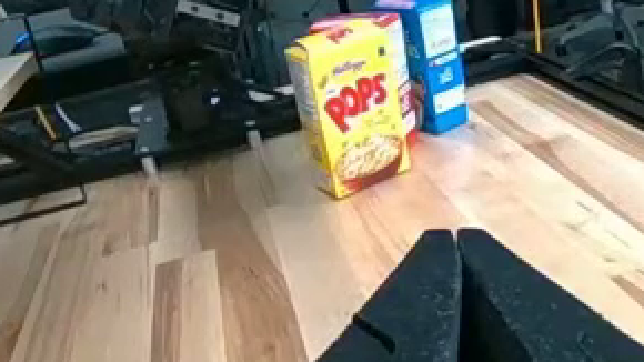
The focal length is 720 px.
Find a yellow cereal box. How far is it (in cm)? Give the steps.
Pixel: (347, 98)
Opposite edges: (337, 27), (375, 180)
Size in pixels = √((375 - 337)² + (180 - 27)²) = 158 px
Real size ≈ 13.2 cm
Distance from the camera = focal length · real size / size in pixels = 720 · 13.2 / 158 = 60.2 cm
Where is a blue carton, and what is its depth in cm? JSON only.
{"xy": [427, 9], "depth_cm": 65.1}
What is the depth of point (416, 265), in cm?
9.1
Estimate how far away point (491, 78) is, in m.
0.821
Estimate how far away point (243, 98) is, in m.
0.768
